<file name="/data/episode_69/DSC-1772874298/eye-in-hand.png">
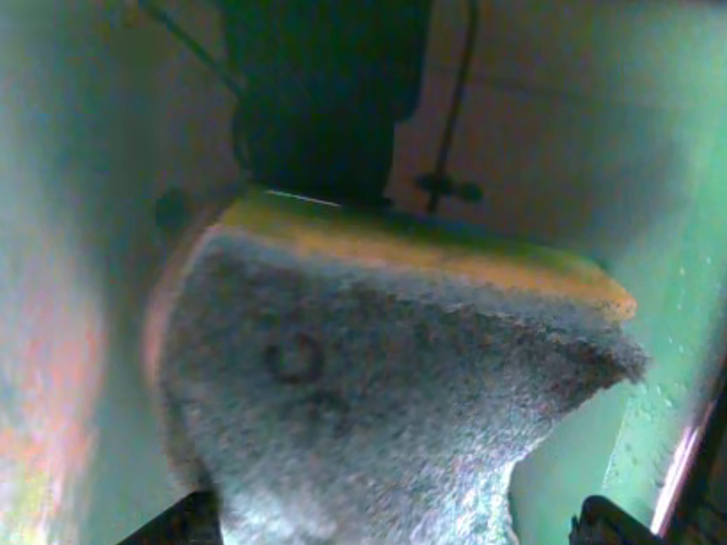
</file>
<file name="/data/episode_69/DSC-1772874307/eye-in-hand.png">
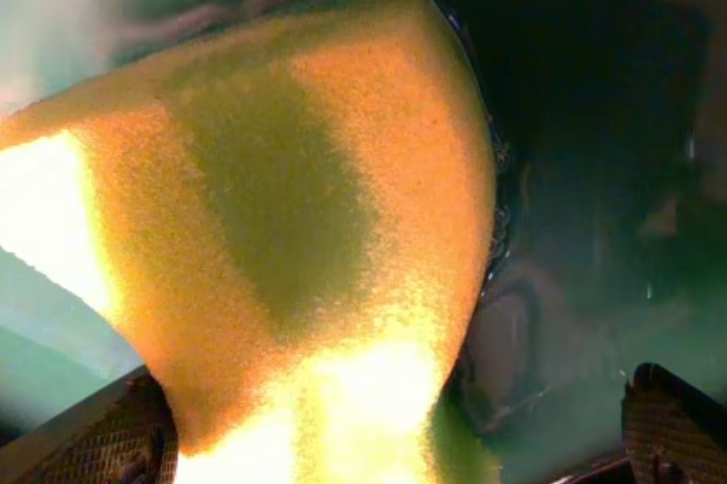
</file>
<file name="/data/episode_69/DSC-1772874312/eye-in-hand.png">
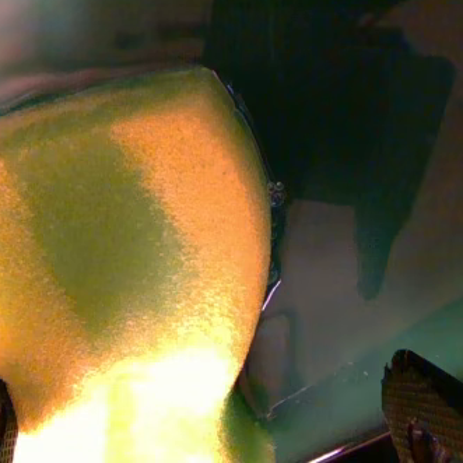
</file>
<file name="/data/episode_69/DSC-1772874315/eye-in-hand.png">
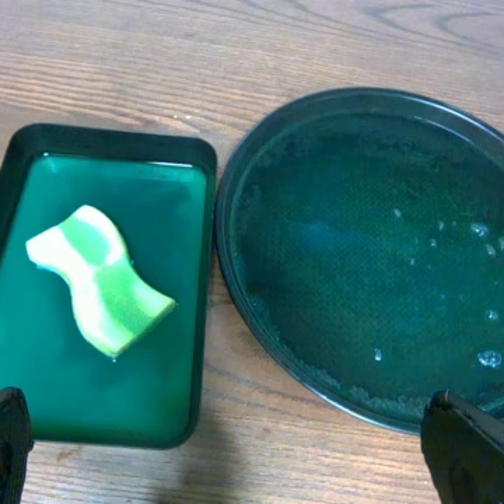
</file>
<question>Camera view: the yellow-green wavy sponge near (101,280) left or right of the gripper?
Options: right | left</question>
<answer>left</answer>
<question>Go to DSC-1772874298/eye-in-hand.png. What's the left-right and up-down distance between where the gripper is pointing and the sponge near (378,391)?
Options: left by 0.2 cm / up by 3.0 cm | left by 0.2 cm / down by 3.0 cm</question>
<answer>left by 0.2 cm / up by 3.0 cm</answer>
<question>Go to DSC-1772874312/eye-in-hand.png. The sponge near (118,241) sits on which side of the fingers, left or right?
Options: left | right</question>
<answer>left</answer>
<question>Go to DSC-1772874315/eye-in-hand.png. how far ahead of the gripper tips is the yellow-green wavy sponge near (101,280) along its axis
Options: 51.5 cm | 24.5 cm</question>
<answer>24.5 cm</answer>
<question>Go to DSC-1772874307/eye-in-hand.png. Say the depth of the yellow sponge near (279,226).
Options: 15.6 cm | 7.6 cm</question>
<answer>7.6 cm</answer>
